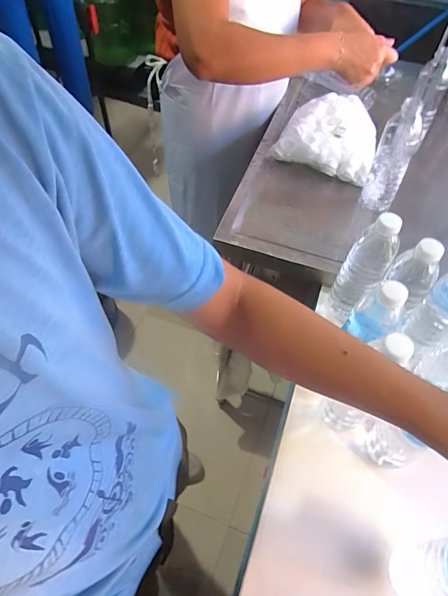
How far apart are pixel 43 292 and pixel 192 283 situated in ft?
0.375

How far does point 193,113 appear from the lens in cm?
91.2

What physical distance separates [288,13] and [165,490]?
93.7cm

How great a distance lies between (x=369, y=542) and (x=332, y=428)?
14.1 cm

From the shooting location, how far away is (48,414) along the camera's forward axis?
0.828ft

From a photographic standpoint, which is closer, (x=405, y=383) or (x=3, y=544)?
(x=3, y=544)

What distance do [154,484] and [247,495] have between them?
1.000 metres

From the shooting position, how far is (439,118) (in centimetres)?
100.9

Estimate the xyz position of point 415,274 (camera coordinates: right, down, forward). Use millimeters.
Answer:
(254, -32, 524)

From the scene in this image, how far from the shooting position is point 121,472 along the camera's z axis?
1.174ft

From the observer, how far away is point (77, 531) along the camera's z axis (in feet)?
1.023

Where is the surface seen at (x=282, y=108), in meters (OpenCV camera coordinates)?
(0.144, -0.465, 0.968)

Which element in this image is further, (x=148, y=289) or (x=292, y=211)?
(x=292, y=211)

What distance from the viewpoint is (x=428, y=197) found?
3.252 feet

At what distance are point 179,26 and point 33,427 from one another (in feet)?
2.220

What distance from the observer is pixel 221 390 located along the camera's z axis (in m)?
1.213

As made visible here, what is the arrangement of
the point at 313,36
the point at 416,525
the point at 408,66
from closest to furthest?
the point at 416,525, the point at 313,36, the point at 408,66

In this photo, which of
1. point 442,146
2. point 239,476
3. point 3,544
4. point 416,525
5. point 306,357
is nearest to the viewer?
point 3,544

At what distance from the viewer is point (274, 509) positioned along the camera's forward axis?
51.2 cm

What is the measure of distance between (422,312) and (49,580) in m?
0.532

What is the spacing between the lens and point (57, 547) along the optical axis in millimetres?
296

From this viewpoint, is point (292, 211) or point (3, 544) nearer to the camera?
point (3, 544)

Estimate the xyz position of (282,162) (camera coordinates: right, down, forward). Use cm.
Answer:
(12.4, -29.0, 84.3)
